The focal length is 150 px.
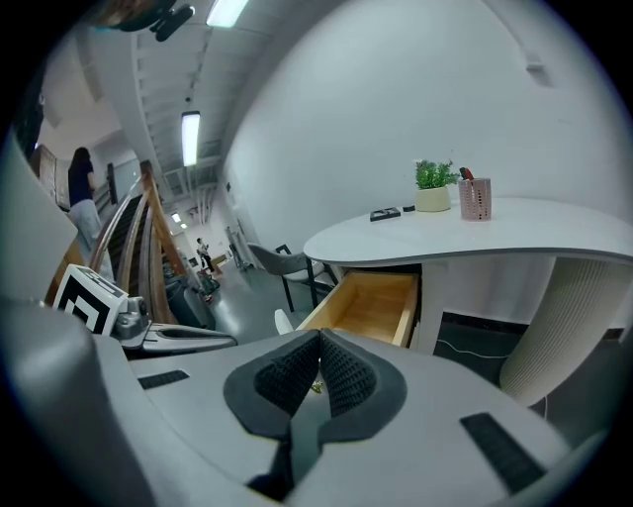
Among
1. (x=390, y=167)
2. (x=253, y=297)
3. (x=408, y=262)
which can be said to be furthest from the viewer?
(x=253, y=297)

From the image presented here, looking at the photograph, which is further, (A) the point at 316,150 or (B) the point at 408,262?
(A) the point at 316,150

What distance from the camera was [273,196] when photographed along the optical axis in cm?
163.8

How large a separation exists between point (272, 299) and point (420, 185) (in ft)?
6.39

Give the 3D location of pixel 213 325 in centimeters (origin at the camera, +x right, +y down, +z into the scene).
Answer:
(-132.8, 91.4, 153.8)

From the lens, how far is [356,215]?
992 millimetres

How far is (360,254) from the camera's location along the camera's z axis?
0.32 metres

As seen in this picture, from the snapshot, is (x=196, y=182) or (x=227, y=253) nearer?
(x=196, y=182)

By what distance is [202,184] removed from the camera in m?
3.03

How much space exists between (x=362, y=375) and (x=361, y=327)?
394mm

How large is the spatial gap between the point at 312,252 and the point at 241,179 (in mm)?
2356

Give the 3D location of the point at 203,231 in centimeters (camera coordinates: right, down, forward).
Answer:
(-366.3, -66.3, 402.3)

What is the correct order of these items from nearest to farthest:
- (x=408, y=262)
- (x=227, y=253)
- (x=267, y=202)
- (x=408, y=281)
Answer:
(x=408, y=262)
(x=408, y=281)
(x=267, y=202)
(x=227, y=253)

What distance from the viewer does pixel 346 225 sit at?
654mm

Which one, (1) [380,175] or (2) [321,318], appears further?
(1) [380,175]

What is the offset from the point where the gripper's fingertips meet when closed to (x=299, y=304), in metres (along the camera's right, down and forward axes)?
(-0.218, 0.529, 1.506)

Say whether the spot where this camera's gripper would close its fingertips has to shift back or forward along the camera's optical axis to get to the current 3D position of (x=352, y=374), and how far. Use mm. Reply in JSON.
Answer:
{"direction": "back", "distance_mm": 36}

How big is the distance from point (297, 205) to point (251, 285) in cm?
187.3

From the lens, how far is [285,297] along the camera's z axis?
184.6 centimetres

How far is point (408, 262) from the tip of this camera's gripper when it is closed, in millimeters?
233

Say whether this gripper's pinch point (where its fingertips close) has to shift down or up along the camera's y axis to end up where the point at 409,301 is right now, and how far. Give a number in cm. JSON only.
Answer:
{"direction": "down", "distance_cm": 6.3}

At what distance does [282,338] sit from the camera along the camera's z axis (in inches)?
3.69

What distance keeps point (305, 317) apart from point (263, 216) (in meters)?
1.46

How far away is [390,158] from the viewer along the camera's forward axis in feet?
2.25

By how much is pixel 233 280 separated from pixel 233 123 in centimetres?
306.8

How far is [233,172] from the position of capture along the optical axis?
2224 millimetres

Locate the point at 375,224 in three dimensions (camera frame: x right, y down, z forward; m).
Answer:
(0.202, -0.101, 0.519)
